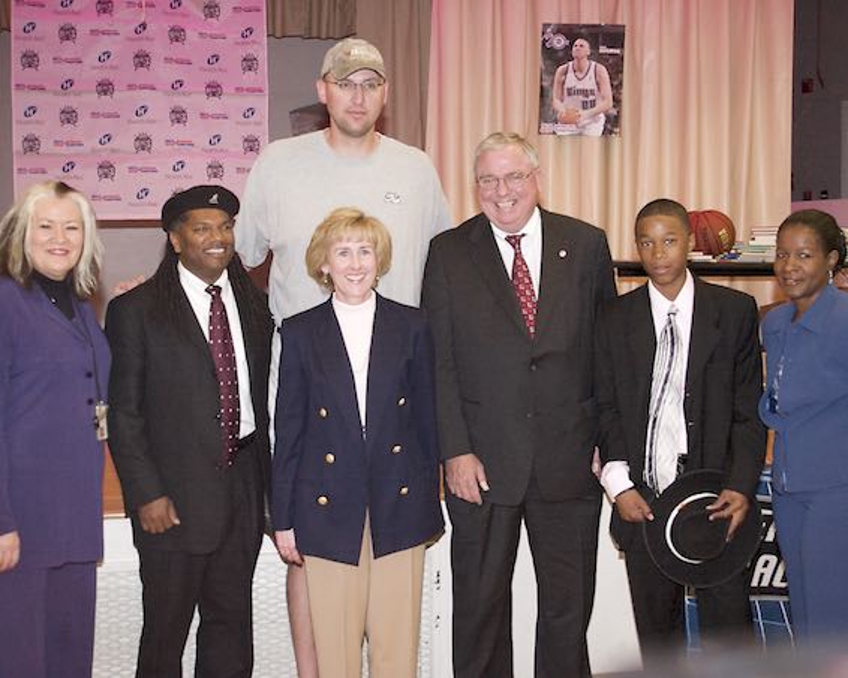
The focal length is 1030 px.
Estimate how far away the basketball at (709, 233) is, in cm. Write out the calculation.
Opposite edges: (713, 209), (713, 257)
True size ≈ 23.7 cm
Size in the image = 257 - 209 = 48 px
Depth = focal length × true size / size in the image = 1030 × 23.7 / 48 = 508.6 cm
